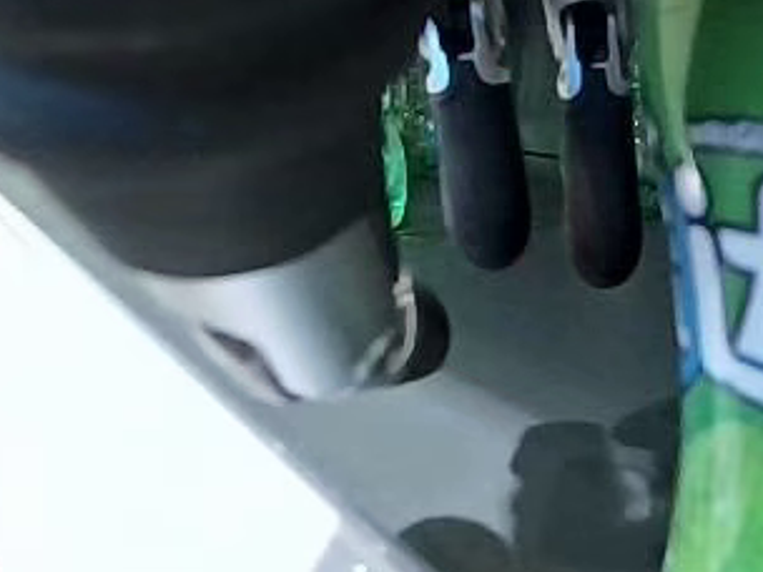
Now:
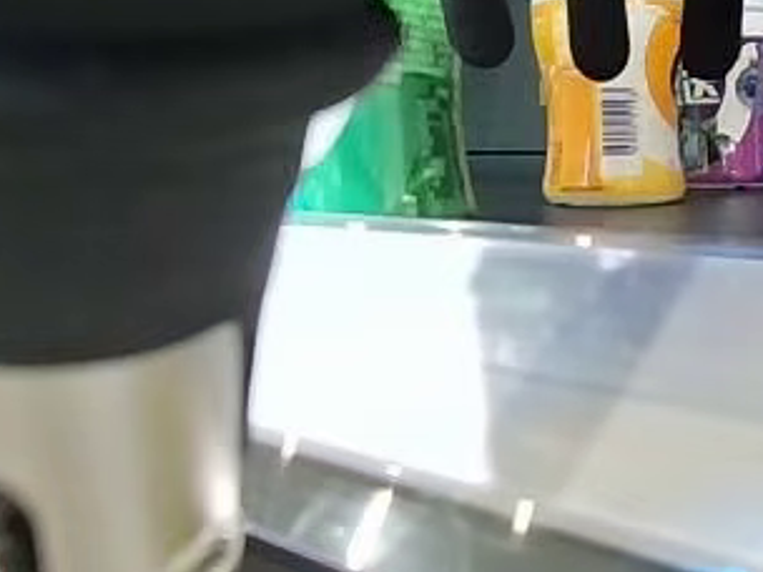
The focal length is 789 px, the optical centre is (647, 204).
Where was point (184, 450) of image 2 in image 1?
moved
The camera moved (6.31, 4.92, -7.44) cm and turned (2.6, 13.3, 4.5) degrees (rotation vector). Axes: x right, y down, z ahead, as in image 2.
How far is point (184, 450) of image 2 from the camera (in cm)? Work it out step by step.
In image 1: it moved, so can't triangulate
Depth by eye ≈ 6.3 cm
